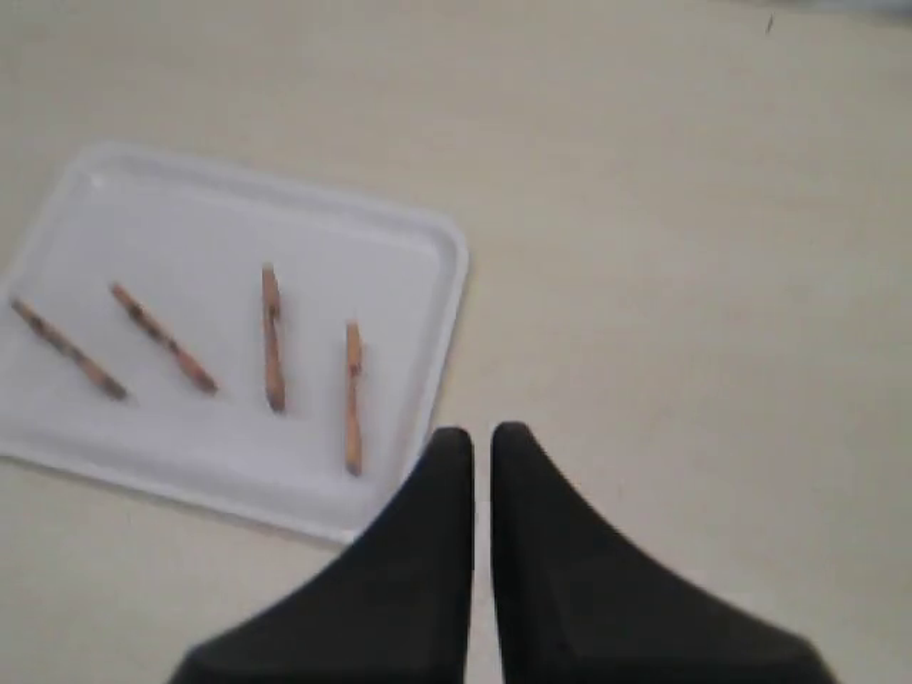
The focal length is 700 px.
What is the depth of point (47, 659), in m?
0.340
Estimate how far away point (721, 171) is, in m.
0.482
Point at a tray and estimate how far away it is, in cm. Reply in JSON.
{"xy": [185, 228], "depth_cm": 45.2}
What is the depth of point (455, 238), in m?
0.445
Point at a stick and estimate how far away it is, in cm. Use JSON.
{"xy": [140, 317], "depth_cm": 40.5}
